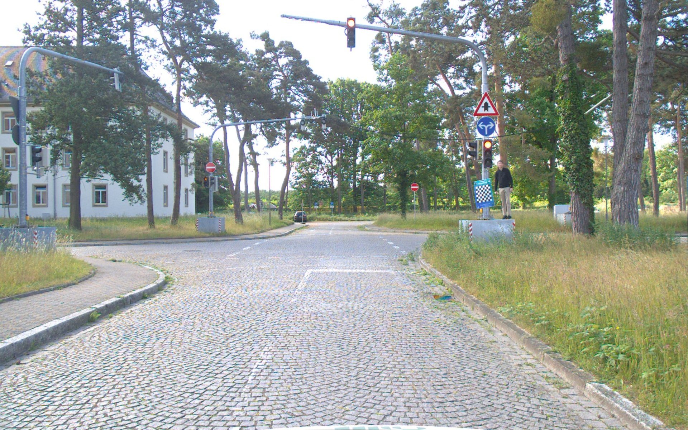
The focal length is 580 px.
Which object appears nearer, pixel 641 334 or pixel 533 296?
pixel 641 334

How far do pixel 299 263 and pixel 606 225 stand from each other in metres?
8.30

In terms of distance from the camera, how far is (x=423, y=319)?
8348 mm

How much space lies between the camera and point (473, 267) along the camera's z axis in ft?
41.5

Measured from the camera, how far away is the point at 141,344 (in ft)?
22.5

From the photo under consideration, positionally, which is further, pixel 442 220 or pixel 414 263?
pixel 442 220

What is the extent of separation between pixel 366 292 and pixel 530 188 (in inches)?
1548

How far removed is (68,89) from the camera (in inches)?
1235

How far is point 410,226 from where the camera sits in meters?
43.7

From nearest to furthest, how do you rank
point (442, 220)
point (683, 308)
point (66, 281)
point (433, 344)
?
point (683, 308), point (433, 344), point (66, 281), point (442, 220)

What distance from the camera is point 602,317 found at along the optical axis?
20.6 feet

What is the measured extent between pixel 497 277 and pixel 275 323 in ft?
12.8

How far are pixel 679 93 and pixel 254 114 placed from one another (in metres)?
24.1

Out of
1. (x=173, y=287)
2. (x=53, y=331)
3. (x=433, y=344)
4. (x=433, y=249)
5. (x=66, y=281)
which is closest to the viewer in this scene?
(x=433, y=344)

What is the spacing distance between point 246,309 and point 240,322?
98 centimetres

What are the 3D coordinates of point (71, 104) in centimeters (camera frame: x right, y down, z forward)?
(-1441, -525, 2992)

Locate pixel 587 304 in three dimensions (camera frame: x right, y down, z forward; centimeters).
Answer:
(276, 102, 672)

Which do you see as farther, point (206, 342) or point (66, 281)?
point (66, 281)

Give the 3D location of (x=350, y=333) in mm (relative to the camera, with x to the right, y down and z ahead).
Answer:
(9, 1462, 7292)

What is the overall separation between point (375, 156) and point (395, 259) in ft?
102

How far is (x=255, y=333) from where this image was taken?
23.6 ft

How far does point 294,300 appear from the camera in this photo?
9.72 m

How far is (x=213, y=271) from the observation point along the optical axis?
50.8ft
